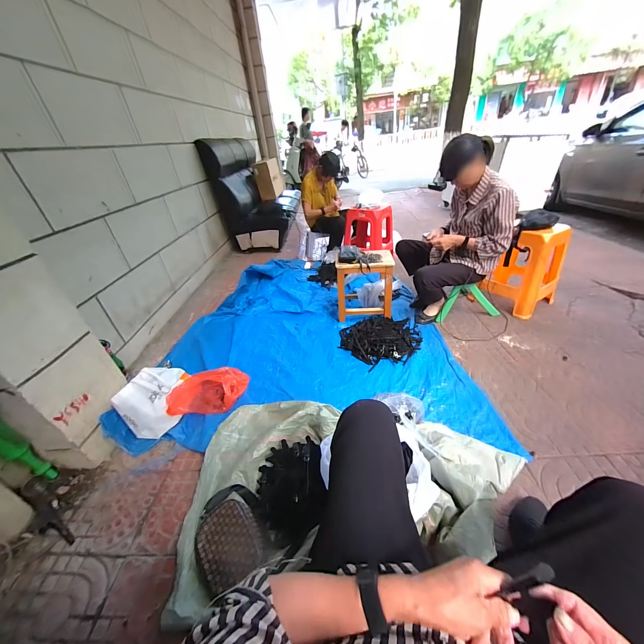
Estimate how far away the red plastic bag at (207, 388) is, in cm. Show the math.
Edge pixels: (169, 394), (246, 389)
True size ~ 34.3 cm
Size in the image = sqrt((246 - 169)**2 + (394 - 389)**2) = 77 px
Focal length ~ 270 px
Distance = focal length * true size / size in the image = 270 * 34.3 / 77 = 120.3 cm
